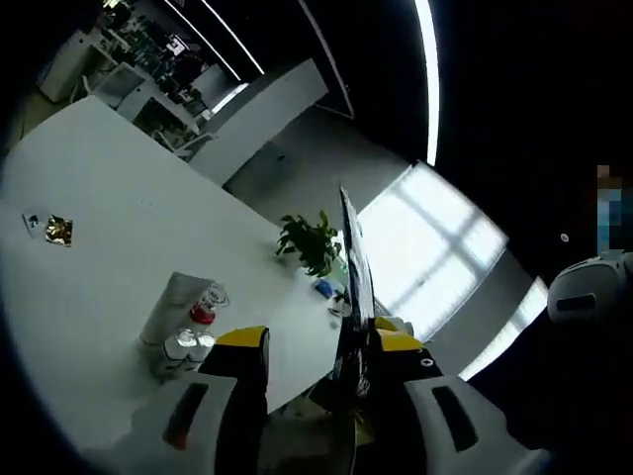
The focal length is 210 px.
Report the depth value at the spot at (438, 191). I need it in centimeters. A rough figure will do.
Roughly 247 centimeters.
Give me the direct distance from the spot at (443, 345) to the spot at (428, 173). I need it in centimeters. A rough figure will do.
Estimated: 227 centimeters.
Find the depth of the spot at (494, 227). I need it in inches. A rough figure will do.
About 80 inches from the camera.
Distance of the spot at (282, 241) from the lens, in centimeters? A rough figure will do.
113 centimeters or so.
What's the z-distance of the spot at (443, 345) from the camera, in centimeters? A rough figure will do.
Estimated at 184 centimeters.
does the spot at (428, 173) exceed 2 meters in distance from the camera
Yep
